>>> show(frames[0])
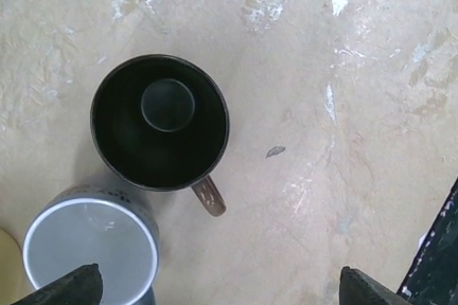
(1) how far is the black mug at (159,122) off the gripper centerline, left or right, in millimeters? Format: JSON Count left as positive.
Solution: {"left_mm": 48}
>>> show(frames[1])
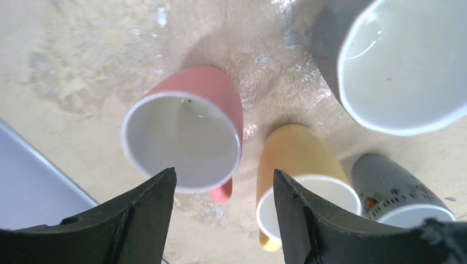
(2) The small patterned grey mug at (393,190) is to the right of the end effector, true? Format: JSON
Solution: {"answer": true}
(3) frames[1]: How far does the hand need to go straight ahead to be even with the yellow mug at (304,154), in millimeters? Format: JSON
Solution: {"answer_mm": 34}
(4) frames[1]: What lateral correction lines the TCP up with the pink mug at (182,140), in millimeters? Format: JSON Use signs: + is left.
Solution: {"left_mm": 40}
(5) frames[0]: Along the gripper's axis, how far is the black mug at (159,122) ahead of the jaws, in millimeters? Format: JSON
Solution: {"answer_mm": 159}
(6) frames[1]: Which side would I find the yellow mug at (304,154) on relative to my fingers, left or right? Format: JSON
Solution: {"answer": "right"}
